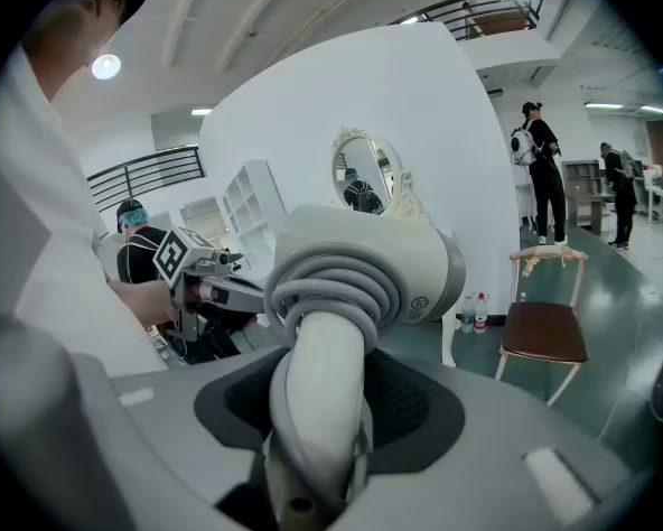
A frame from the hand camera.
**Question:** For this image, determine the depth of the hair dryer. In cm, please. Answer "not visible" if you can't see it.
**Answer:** 8.7 cm

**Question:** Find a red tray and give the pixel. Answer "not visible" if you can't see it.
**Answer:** not visible

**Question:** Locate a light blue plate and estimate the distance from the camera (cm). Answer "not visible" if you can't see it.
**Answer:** not visible

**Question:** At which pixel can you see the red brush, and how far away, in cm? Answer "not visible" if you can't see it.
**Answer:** not visible

